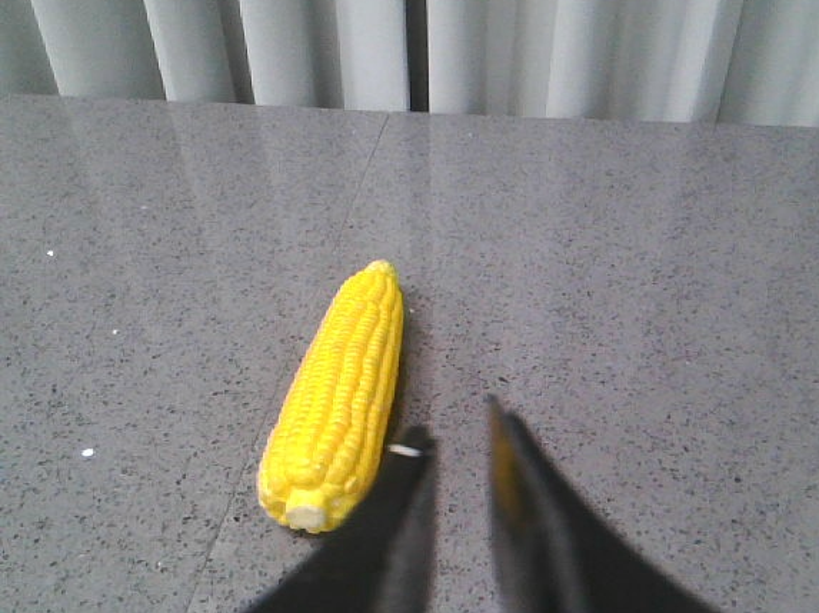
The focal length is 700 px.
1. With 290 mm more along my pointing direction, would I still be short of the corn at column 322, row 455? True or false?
False.
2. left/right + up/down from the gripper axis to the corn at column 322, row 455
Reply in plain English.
To center the corn at column 322, row 455 on the tool axis, the gripper moves 58 mm left and 97 mm down.
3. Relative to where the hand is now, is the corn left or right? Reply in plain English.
To bring the tool in line with the corn, nudge it left.
